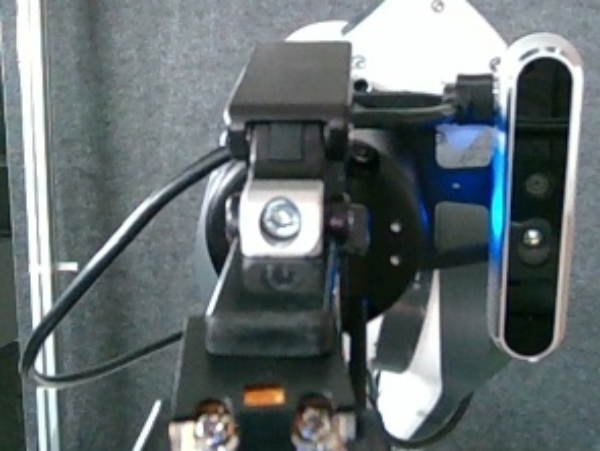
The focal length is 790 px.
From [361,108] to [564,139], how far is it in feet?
0.25

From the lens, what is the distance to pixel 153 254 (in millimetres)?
1514

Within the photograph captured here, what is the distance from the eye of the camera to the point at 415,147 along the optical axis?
299mm

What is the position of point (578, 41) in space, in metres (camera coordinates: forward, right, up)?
(1.351, 0.492, 0.325)

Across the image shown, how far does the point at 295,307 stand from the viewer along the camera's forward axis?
6.73 inches

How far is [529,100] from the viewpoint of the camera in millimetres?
267

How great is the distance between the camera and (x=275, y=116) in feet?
0.63

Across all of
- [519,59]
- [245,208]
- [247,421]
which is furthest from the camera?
[519,59]

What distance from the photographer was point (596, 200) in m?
1.38

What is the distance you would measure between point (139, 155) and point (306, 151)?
1340 millimetres

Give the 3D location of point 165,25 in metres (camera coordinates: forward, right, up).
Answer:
(1.450, -0.249, 0.373)

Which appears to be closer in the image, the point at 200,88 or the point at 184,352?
the point at 184,352

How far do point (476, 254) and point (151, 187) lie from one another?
1230 mm

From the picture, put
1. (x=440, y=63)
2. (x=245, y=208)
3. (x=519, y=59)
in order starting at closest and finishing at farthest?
1. (x=245, y=208)
2. (x=519, y=59)
3. (x=440, y=63)

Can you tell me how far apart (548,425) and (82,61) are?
1.10 m

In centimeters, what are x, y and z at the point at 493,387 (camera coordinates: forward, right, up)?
(145.8, 35.5, -29.5)

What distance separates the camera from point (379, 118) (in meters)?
0.29

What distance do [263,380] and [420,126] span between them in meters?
0.15

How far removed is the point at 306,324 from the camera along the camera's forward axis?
6.64 inches

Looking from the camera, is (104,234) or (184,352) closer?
(184,352)

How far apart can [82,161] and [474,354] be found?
1227 mm

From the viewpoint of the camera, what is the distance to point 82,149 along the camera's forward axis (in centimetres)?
150.1
